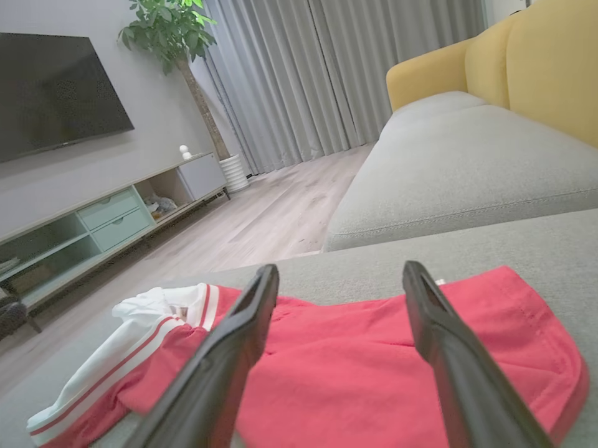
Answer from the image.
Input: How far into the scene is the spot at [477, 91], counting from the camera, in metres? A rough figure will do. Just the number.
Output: 1.8
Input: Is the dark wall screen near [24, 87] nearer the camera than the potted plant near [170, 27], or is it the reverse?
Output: dark wall screen
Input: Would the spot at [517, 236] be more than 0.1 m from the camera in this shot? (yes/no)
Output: Yes
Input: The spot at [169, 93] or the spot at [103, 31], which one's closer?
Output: spot at [103, 31]
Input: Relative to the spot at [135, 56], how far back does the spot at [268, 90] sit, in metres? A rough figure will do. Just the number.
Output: 0.7
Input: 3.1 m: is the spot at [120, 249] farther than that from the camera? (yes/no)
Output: No
